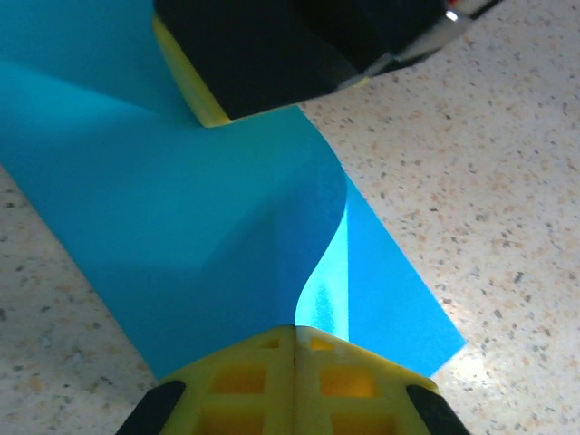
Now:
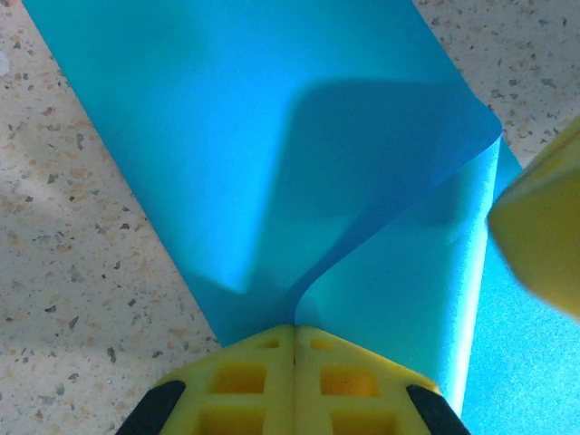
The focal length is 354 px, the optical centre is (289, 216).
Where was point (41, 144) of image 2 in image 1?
out of view
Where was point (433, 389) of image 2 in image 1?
on the gripper
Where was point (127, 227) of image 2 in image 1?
[12, 205]
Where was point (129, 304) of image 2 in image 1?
[17, 270]
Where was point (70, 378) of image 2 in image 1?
out of view
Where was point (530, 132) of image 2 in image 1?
[332, 120]
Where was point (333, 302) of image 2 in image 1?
[190, 250]
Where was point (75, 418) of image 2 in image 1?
out of view
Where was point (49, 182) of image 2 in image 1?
out of view
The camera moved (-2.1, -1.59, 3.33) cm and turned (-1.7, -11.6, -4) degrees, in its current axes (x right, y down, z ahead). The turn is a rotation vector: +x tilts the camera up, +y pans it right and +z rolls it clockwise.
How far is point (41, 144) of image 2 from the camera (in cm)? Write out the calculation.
In image 1: out of view, so can't triangulate
Estimated depth ~ 10.4 cm
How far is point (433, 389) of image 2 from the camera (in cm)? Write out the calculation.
In image 1: it moves with the camera, so can't triangulate
Estimated depth ~ 6.2 cm
